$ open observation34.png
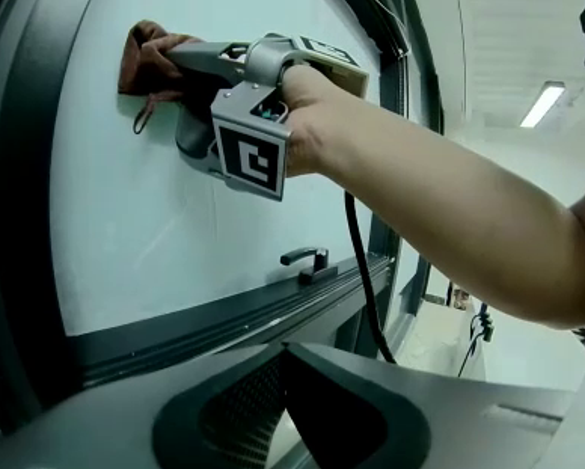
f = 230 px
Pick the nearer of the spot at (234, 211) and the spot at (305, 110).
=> spot at (305, 110)
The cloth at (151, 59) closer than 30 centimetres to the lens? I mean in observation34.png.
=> Yes
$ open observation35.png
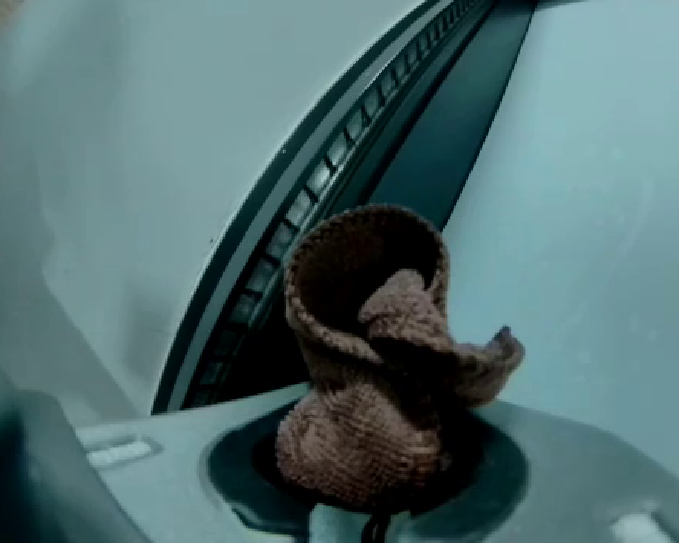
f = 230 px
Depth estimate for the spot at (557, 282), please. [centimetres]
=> 7.5
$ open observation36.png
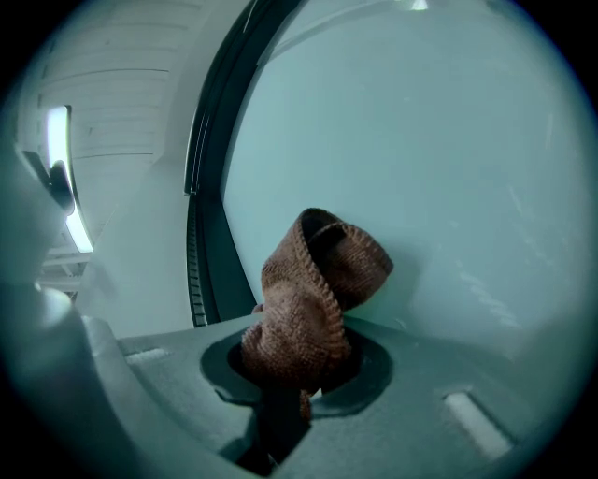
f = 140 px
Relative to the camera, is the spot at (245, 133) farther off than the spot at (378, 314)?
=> Yes
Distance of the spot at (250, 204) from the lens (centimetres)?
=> 20.6
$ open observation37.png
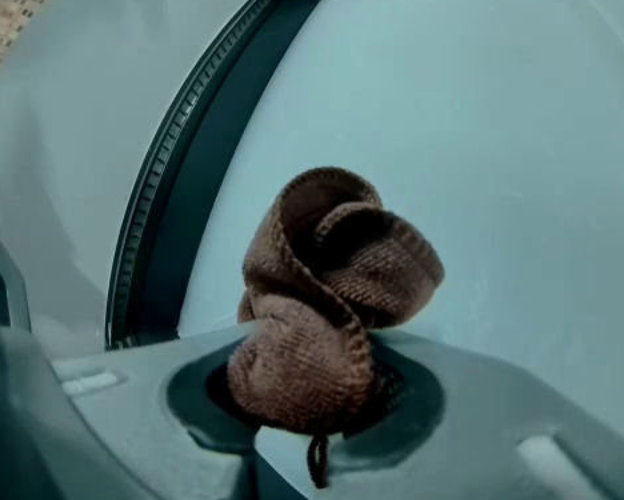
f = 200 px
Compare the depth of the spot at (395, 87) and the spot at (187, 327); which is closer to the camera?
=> spot at (395, 87)
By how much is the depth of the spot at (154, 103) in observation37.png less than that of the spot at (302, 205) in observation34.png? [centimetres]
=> 23.7
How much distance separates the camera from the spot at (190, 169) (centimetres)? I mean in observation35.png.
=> 13.9
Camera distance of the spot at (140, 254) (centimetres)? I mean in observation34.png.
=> 21.6
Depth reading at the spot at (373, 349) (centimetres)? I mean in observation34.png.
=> 84.2
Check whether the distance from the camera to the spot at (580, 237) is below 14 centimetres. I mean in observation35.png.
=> Yes
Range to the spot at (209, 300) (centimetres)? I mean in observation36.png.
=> 16.6
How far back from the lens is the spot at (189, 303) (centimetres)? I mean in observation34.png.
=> 26.8
